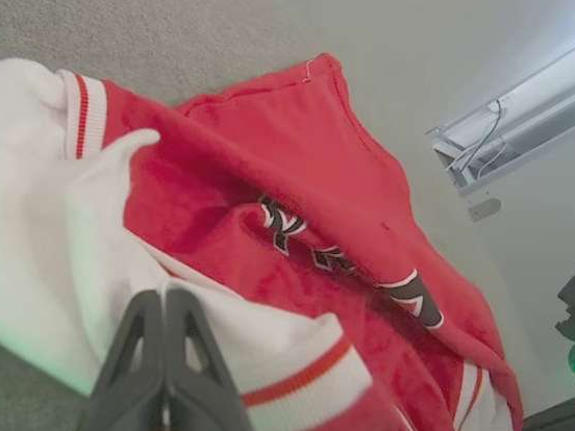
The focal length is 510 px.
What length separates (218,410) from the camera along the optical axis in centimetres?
7.0

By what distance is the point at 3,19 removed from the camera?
0.159m

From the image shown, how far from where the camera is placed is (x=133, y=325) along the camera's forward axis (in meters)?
0.084

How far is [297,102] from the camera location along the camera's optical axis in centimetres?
30.7

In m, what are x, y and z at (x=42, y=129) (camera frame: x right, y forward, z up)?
(-0.069, 0.135, 0.025)

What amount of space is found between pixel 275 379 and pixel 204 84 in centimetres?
18.1

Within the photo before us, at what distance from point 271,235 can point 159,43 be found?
0.104 metres

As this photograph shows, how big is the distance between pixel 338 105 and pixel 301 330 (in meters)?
0.276

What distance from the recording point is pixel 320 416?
10.6cm

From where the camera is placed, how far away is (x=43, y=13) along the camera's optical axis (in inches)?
6.93

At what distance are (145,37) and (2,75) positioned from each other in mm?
105

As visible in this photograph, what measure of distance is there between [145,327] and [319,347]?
37mm

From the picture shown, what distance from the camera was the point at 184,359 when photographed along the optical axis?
0.257ft

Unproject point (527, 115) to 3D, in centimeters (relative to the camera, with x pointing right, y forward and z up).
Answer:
(68.1, 167.0, 29.3)

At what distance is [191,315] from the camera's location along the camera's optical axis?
0.089m

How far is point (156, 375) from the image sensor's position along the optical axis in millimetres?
75

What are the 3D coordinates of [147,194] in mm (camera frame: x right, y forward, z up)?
(-48, 173, 8)
